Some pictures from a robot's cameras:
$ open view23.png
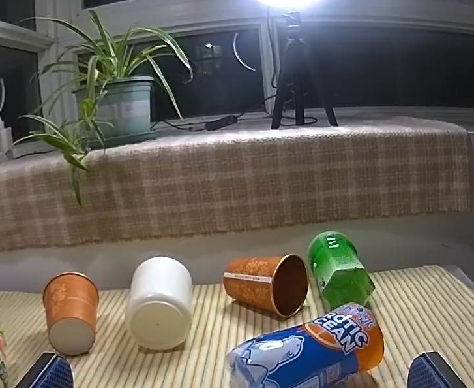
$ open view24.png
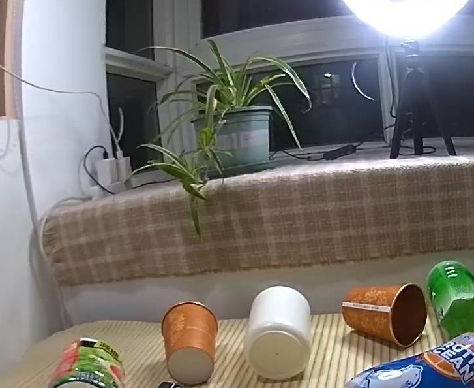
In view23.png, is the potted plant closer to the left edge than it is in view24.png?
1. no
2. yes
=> 2
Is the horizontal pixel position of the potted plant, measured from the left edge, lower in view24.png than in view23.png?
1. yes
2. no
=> 2
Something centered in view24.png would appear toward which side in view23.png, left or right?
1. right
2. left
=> 2
